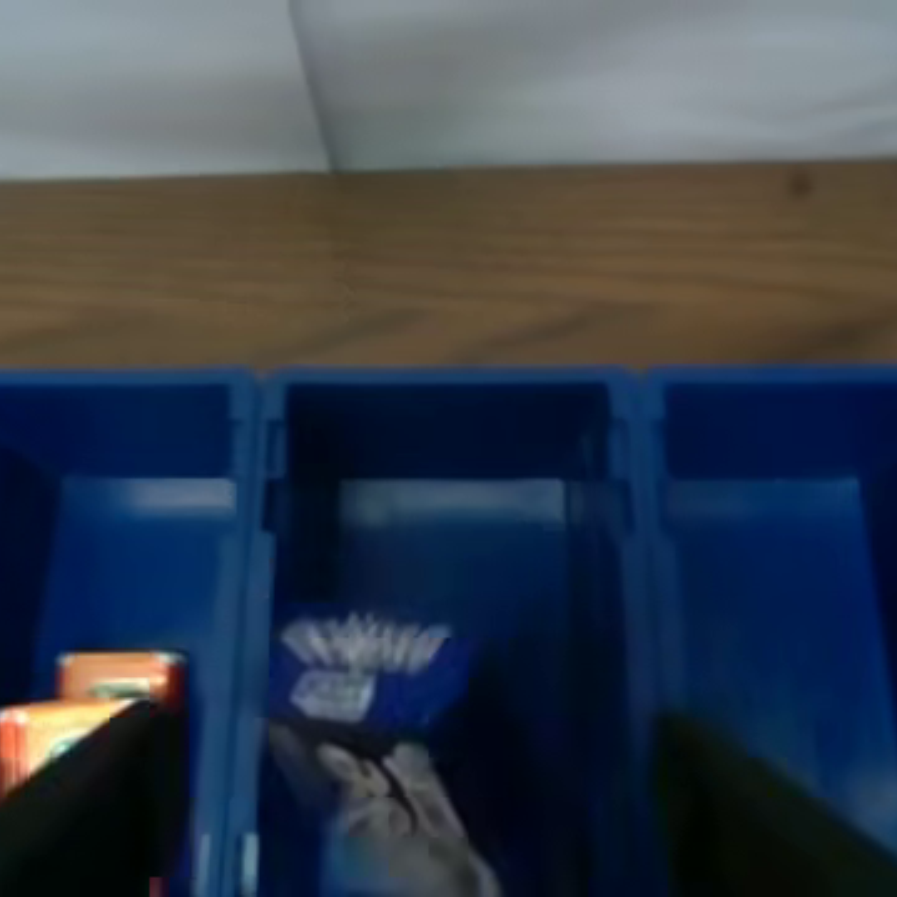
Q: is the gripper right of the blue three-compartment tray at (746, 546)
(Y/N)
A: N.
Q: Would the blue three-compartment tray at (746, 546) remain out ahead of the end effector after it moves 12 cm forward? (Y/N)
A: Y.
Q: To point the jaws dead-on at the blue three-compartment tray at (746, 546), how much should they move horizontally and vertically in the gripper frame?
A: Right by 10.6 cm; down by 8.5 cm.
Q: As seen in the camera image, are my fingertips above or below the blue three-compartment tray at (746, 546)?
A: Below.
